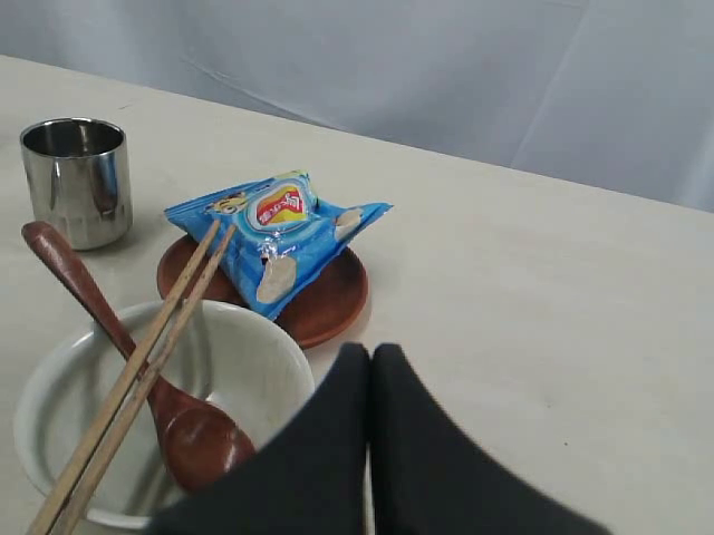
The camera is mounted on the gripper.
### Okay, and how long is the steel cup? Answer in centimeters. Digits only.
9.8

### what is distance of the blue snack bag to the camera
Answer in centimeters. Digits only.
38.2

